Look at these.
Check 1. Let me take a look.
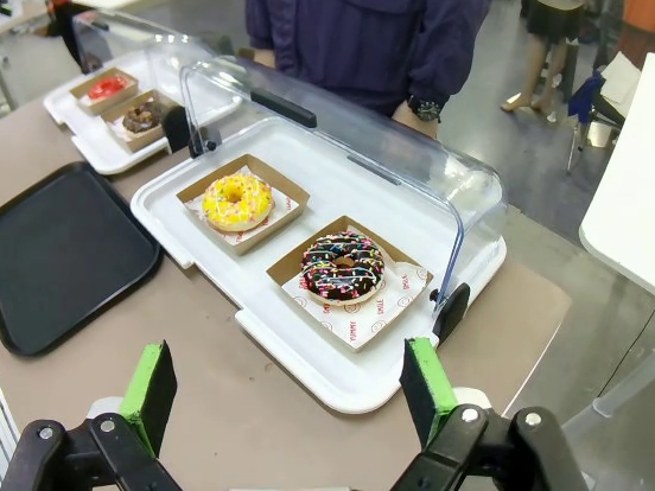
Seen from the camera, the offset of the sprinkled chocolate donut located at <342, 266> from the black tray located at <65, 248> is 39.8 cm right, 0.7 cm down and 9.0 cm back.
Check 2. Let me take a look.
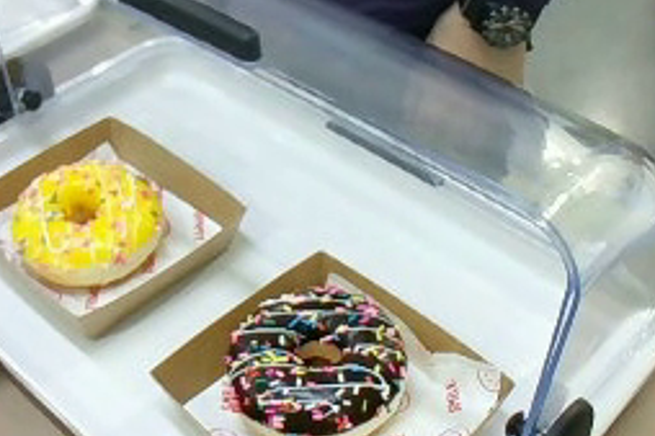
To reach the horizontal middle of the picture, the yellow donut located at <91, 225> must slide right.
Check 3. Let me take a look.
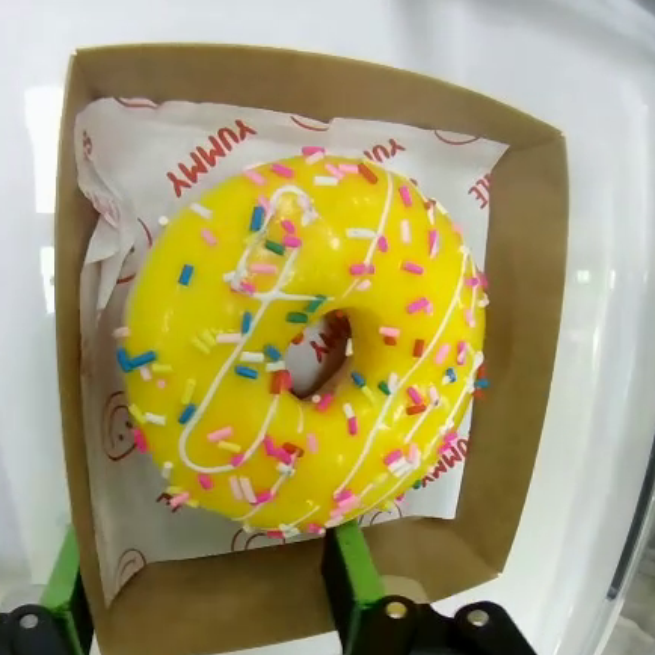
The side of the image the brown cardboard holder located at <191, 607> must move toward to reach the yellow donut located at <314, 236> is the right.
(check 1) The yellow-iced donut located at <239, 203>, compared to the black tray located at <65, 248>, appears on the right side in the image.
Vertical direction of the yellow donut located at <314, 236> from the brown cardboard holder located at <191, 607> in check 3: up
